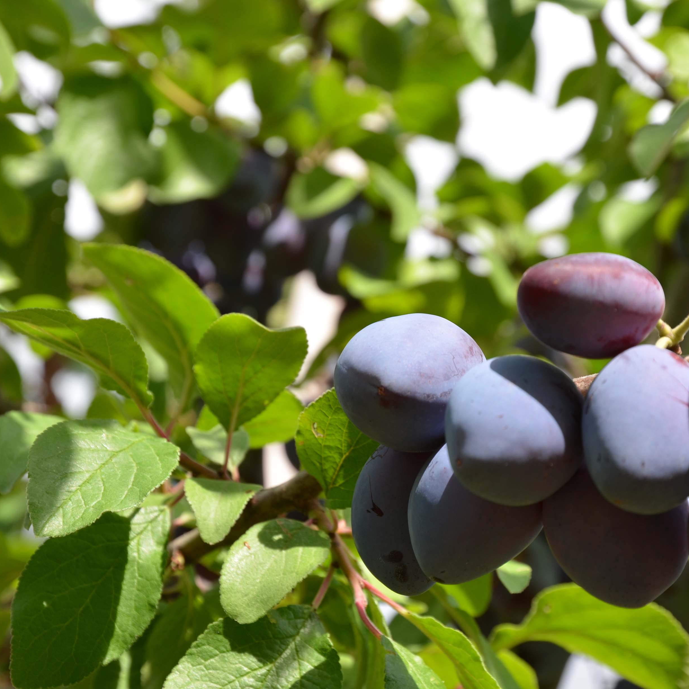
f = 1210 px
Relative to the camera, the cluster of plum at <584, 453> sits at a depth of 28.1 centimeters.
